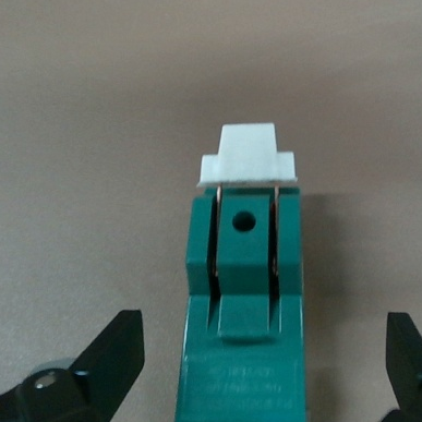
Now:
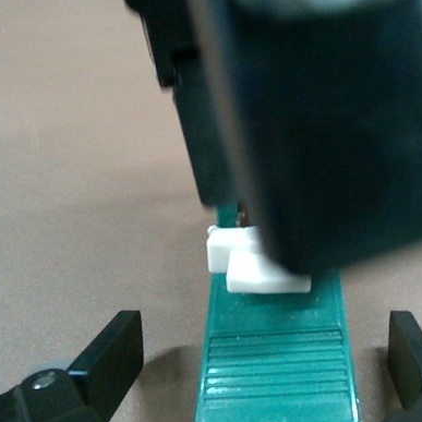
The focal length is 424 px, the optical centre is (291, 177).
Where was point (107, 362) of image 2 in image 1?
on the gripper
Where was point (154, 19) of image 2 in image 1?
moved
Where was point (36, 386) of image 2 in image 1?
on the gripper
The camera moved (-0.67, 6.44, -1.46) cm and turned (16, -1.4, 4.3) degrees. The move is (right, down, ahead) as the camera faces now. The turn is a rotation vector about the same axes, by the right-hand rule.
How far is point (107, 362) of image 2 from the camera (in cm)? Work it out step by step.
Match in image 1: it moves with the camera, so can't triangulate
Depth ≈ 12.4 cm
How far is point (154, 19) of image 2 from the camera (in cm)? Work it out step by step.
Match in image 1: it moved, so can't triangulate
Depth ≈ 12.5 cm
